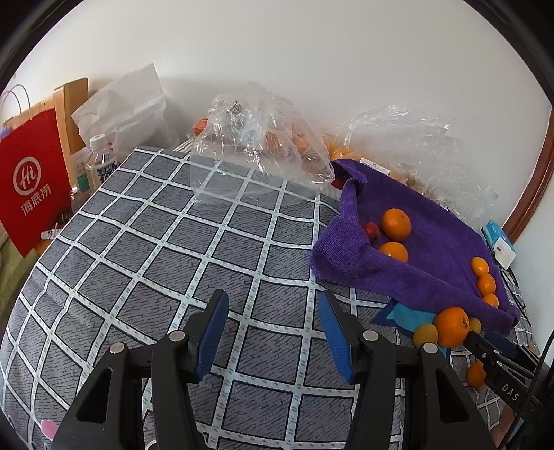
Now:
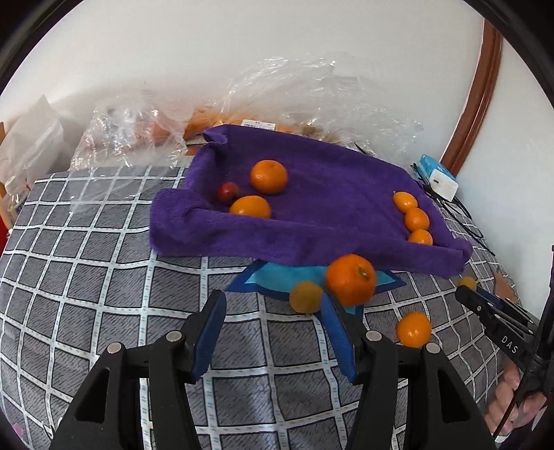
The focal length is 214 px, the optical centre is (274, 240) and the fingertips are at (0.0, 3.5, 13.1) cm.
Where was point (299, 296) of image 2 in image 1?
[422, 336]
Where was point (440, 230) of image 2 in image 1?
[502, 296]
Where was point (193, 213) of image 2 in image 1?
[365, 249]
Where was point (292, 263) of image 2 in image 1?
[415, 307]
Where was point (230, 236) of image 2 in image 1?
[384, 275]
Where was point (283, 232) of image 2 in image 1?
[419, 281]
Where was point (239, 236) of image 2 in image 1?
[390, 277]
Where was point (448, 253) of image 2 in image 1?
[506, 317]
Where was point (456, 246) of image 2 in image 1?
[510, 312]
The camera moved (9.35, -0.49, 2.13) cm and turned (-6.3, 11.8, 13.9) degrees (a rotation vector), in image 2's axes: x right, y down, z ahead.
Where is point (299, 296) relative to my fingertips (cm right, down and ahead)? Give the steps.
Match in image 1: (422, 336)
Lens distortion: too large to triangulate
Depth ≈ 14.5 cm
Right of the camera = (x − centre x) × depth ÷ focal length = (299 − 274) × 14.5 ÷ 214 = 1.7 cm
Down from the camera = (y − centre y) × depth ÷ focal length = (296 − 240) × 14.5 ÷ 214 = 3.8 cm
Offset = (right, down, depth) − fingertips = (1.7, 3.8, 14.5) − (0.0, 3.5, 13.1) = (1.7, 0.3, 1.4) cm
Between the fingers? maybe
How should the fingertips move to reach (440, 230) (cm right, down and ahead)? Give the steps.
Match in image 1: (502, 296)
Lens distortion: too large to triangulate
Depth ≈ 23.9 cm
Right of the camera ≈ 24.2 cm
Down from the camera ≈ -1.5 cm
Offset = (right, down, depth) − fingertips = (24.2, -1.5, 23.9) − (0.0, 3.5, 13.1) = (24.2, -5.0, 10.8) cm
Between the fingers? no
